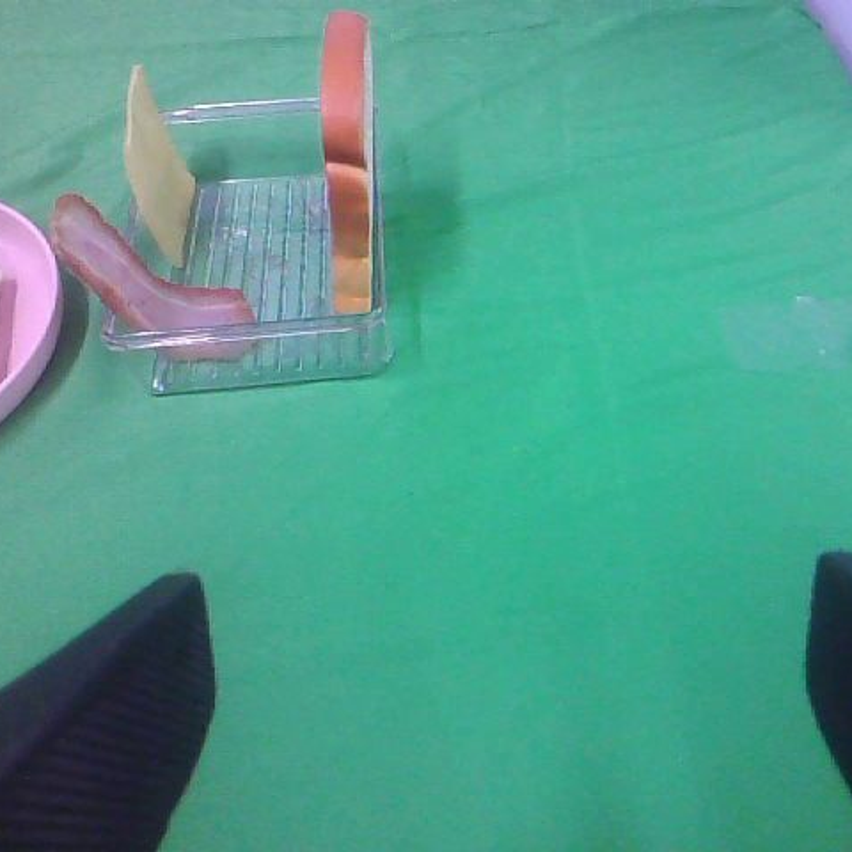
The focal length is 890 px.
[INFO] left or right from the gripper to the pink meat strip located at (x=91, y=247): Left.
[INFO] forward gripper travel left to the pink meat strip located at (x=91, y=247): 314 mm.
